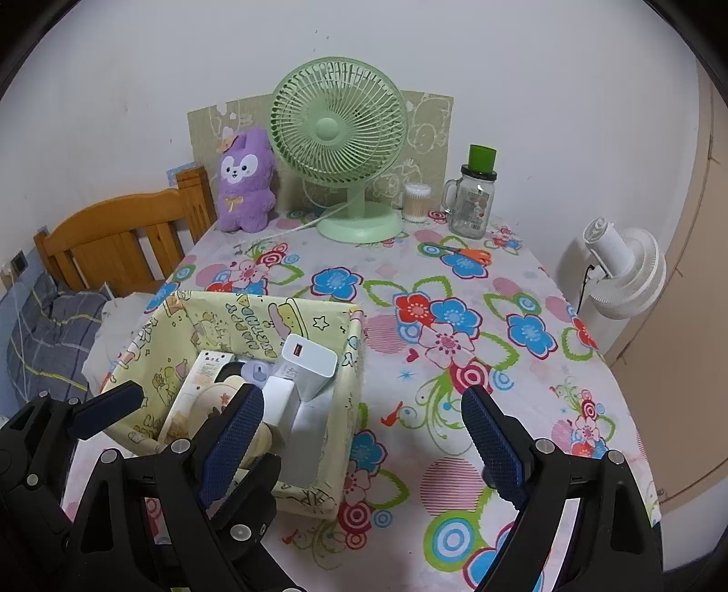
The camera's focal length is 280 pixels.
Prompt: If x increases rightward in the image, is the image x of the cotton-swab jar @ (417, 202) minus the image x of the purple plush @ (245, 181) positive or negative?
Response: positive

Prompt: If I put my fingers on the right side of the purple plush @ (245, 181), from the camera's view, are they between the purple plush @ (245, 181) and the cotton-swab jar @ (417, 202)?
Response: yes

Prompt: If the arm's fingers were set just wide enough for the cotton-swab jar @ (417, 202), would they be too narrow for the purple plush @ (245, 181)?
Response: yes

